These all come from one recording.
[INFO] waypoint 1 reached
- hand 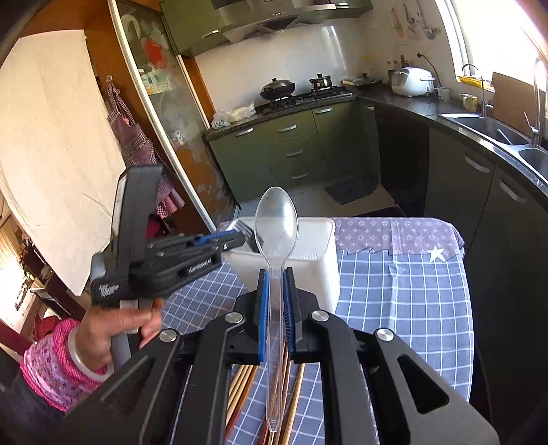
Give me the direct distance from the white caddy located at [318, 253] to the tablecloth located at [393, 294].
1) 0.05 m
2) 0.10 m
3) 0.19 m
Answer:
3
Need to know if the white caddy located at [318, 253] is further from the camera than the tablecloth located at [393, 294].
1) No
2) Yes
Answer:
1
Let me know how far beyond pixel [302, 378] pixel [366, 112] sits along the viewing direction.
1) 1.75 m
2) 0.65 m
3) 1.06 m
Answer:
3
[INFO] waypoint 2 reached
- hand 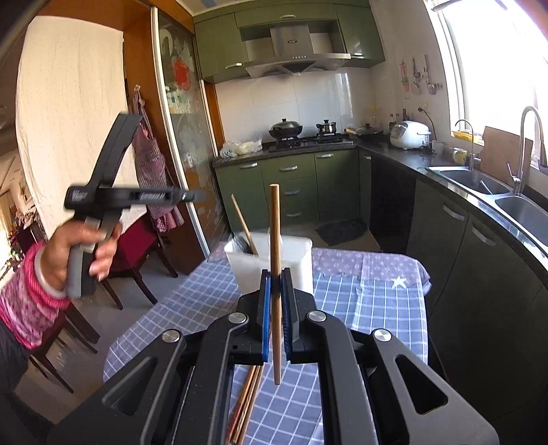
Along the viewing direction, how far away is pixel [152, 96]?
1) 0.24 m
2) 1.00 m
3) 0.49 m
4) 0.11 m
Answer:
2
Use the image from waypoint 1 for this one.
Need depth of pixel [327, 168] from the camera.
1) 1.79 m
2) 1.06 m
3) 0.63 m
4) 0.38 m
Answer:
1
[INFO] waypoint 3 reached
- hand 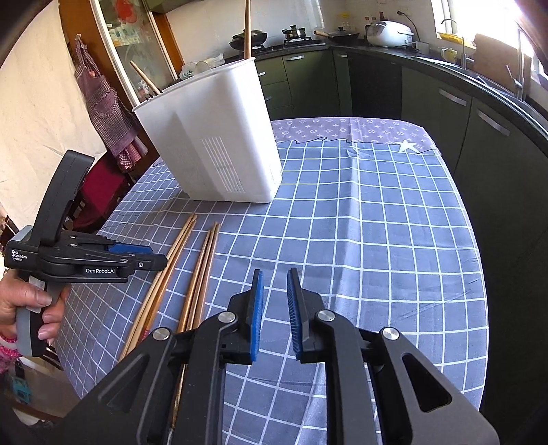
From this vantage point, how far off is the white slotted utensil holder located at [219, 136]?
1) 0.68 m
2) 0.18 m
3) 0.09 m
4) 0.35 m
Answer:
2
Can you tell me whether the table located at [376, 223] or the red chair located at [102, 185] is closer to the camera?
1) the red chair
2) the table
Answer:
2
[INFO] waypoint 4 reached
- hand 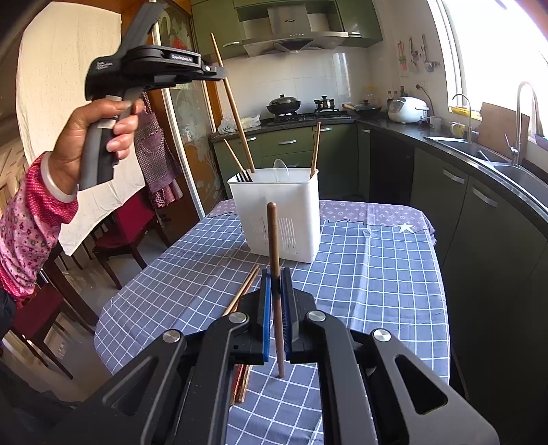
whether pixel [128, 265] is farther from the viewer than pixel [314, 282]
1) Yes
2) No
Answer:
1
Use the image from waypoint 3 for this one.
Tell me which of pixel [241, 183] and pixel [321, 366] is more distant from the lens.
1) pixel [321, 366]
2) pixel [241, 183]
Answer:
2
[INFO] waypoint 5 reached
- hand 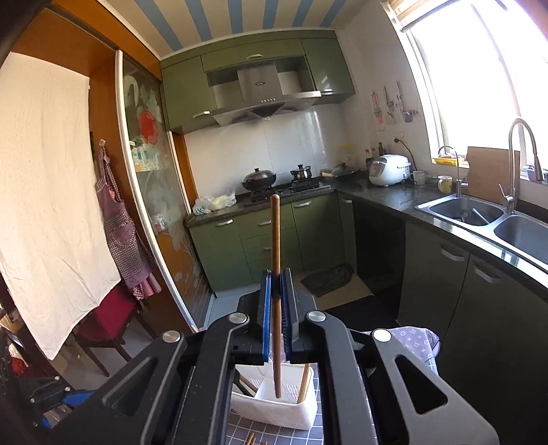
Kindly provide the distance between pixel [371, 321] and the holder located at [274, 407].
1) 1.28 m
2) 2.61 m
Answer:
1
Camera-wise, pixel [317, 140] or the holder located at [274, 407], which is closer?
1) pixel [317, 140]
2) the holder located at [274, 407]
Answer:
2
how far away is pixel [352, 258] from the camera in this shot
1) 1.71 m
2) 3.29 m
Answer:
1
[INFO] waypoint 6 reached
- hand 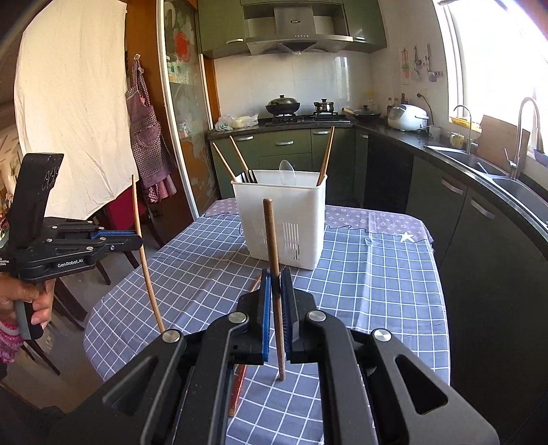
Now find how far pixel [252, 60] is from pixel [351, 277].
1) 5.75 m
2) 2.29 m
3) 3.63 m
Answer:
2
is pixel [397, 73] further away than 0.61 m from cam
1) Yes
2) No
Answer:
1
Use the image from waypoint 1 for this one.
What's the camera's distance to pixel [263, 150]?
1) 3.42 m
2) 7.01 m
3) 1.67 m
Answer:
3
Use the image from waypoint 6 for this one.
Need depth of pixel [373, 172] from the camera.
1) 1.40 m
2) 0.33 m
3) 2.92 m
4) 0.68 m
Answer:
1
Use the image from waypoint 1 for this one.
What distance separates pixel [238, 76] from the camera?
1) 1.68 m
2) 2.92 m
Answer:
1
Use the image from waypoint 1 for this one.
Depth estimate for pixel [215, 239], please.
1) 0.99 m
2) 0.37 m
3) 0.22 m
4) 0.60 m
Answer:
3
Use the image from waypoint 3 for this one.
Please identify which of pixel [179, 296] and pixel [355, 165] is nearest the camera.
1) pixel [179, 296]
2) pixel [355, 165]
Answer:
1
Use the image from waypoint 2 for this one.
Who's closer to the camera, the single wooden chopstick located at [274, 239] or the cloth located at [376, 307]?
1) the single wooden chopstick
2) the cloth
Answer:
1
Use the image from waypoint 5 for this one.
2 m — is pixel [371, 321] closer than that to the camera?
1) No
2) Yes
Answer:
2
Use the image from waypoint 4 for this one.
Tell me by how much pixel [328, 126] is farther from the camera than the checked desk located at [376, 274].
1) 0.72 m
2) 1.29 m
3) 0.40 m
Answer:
2
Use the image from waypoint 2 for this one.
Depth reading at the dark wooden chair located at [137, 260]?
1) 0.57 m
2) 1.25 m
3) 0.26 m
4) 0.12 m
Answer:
2
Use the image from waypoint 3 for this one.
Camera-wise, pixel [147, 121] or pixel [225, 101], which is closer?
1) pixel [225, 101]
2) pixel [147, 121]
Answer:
1
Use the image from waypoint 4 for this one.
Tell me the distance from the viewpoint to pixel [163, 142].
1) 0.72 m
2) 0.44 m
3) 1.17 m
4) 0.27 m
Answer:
3
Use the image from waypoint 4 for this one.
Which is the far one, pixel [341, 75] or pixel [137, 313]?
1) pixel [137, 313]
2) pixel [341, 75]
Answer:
2
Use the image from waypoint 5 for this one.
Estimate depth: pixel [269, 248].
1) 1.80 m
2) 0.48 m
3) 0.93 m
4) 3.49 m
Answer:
1
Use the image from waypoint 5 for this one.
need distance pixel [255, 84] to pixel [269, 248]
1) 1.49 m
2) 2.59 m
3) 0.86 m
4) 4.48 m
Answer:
1
